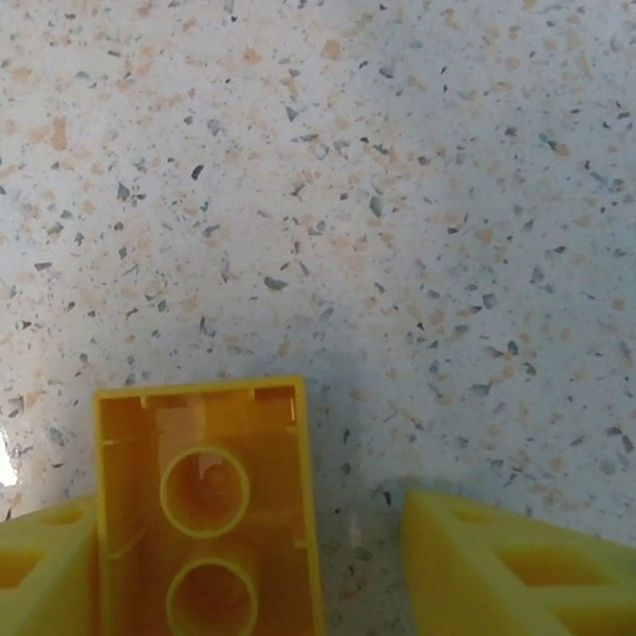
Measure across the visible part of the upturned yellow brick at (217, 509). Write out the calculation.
Physical size ≈ 3.4 cm
Edge pixels: (99, 514), (313, 506)
Apparent size = √((313 − 99)² + (514 − 506)²) = 214 px
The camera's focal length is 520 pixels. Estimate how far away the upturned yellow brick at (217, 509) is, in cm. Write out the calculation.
Depth = focal length × physical size ÷ apparent size = 520 × 3.4 ÷ 214 = 8.3 cm
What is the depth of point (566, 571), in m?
0.07
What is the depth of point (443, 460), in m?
0.10
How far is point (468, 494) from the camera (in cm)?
9.5
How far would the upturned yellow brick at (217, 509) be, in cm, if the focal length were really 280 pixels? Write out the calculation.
Depth = focal length × physical size ÷ apparent size = 280 × 3.4 ÷ 214 = 4.4 cm
